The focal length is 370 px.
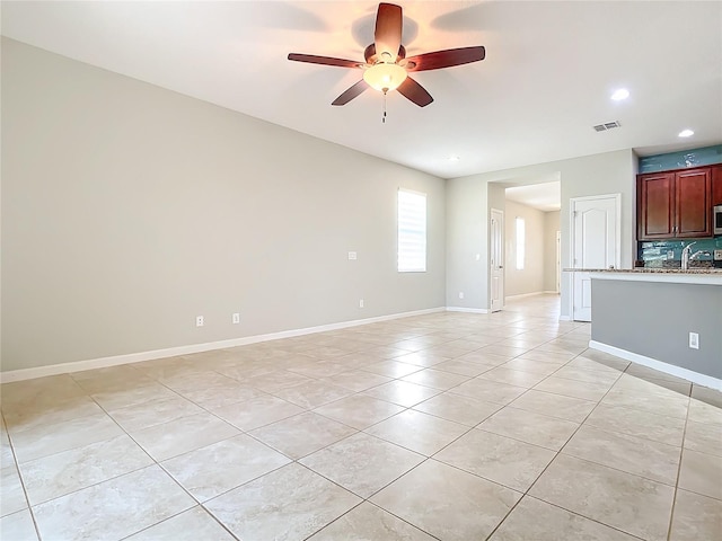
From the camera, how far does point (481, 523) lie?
4.55ft

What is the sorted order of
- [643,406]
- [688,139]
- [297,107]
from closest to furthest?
[643,406], [297,107], [688,139]

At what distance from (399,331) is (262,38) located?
4036 millimetres

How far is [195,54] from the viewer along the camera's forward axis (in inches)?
132

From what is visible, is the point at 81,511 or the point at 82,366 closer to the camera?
the point at 81,511

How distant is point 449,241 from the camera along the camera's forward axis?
8219 millimetres

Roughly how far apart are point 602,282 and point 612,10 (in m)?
2.73

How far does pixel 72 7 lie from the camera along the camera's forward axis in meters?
2.77

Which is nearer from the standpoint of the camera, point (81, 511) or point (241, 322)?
point (81, 511)

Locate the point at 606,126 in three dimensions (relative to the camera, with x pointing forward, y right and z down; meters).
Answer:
(5.04, 3.36, -1.97)

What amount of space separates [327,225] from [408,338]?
211 centimetres

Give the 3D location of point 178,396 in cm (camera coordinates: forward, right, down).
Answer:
(280, -139, 96)

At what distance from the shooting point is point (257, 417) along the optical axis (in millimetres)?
2398

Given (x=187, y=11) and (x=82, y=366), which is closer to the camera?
(x=187, y=11)

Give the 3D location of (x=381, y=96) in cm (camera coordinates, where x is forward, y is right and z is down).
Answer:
(414, 23, -196)

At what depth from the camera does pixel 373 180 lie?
21.4 ft

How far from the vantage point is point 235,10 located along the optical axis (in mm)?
2787

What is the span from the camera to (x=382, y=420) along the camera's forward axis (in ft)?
7.66

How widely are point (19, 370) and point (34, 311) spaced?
508 millimetres

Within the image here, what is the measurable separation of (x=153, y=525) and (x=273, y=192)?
4163 millimetres

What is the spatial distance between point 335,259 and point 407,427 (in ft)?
12.5

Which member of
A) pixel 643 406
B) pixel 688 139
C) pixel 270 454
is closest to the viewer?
pixel 270 454

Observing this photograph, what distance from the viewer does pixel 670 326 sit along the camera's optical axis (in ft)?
10.9
